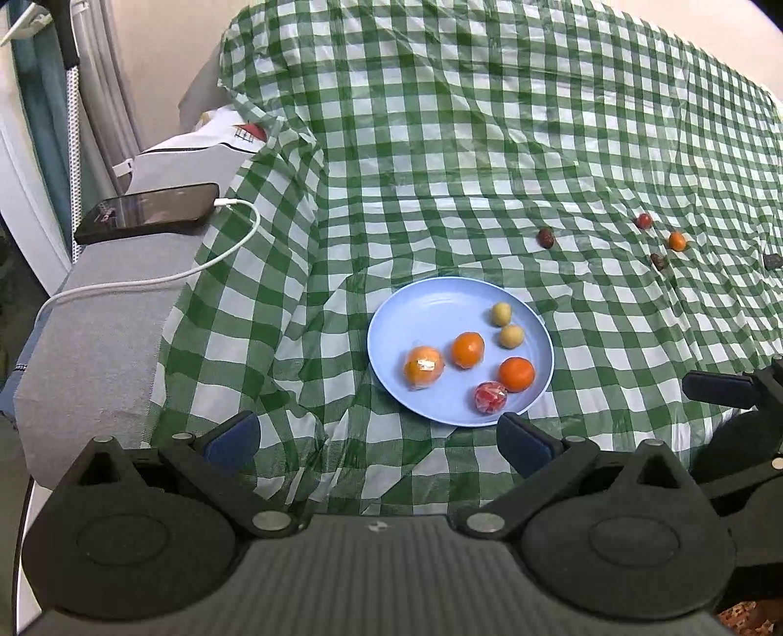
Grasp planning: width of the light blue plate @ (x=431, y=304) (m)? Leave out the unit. 0.199
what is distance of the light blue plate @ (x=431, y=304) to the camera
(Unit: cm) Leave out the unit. 43.0
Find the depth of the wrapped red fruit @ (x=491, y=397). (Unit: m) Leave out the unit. 0.325
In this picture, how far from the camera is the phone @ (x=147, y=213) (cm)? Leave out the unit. 29.9
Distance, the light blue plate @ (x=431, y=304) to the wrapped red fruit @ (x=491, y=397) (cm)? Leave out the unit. 14.7
